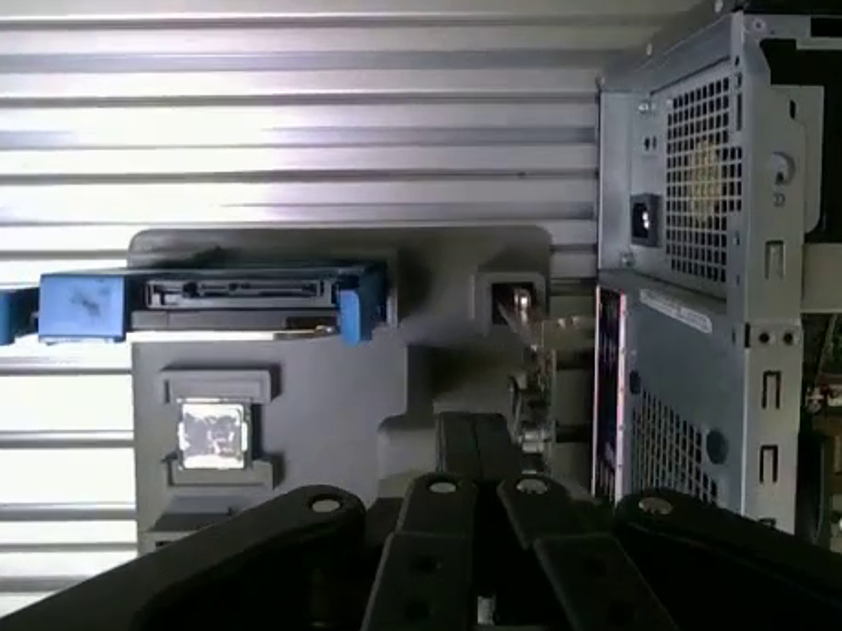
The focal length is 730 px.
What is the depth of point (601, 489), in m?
0.357
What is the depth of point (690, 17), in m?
0.247
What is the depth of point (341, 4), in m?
0.370
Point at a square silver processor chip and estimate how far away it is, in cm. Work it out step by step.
Pixel: (213, 427)
Edge pixels: (178, 434), (248, 434)
Apparent size = 248 - 178 = 70 px
Real size ≈ 3.5 cm
Depth = focal length · real size / apparent size = 730 · 3.5 / 70 = 36.5 cm
